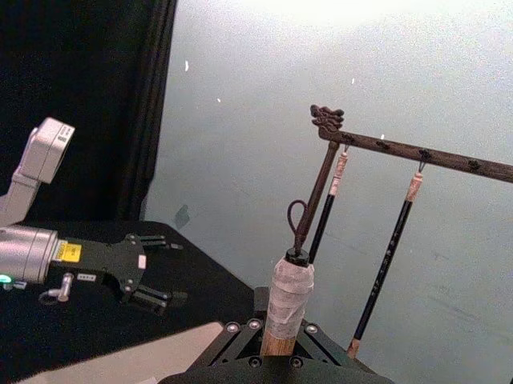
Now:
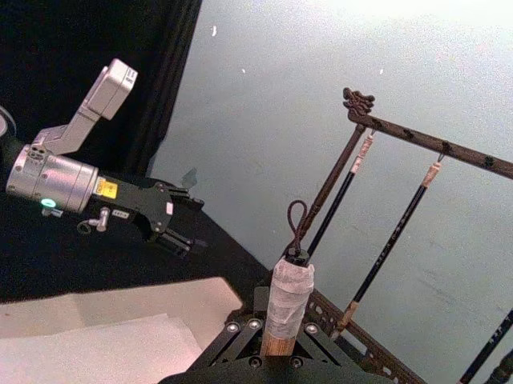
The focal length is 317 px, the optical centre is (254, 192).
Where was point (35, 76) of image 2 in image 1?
[14, 138]
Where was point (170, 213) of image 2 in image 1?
[143, 267]
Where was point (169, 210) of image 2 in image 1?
[142, 263]
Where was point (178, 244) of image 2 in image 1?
[153, 301]
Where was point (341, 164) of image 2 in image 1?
[319, 186]
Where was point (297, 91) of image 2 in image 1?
[274, 113]
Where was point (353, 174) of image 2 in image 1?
[332, 197]
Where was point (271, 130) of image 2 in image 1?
[254, 156]
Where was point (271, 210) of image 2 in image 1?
[265, 239]
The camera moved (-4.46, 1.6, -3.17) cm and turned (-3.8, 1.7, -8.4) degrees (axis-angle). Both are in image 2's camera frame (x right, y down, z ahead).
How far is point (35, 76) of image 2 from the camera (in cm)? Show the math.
In image 1: (14, 138)
Lens distortion: small
Corrected for the turn = (14, 138) rotated by (3.8, -1.7, 8.4) degrees = (7, 78)
Parallax in x = 7 − 35 = -28 px
Pixels from centre = 7 − 254 = -247 px
Depth = (focal length × move right − pixels from centre × move ahead) ÷ parallax = (317 × (-4.46) − (-247) × (-3.17)) ÷ (-28) = (-1413.82 − 782.99) ÷ (-28) = -2196.81 ÷ (-28) = 78.5 cm
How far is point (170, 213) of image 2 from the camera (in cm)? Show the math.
In image 1: (143, 267)
Lens distortion: small
Corrected for the turn = (143, 267) rotated by (3.8, -1.7, 8.4) degrees = (125, 228)
Parallax in x = 125 − 170 = -45 px
Pixels from centre = 125 − 254 = -129 px
Depth = (focal length × move right − pixels from centre × move ahead) ÷ parallax = (317 × (-4.46) − (-129) × (-3.17)) ÷ (-45) = (-1413.82 − 408.93) ÷ (-45) = -1822.75 ÷ (-45) = 40.5 cm
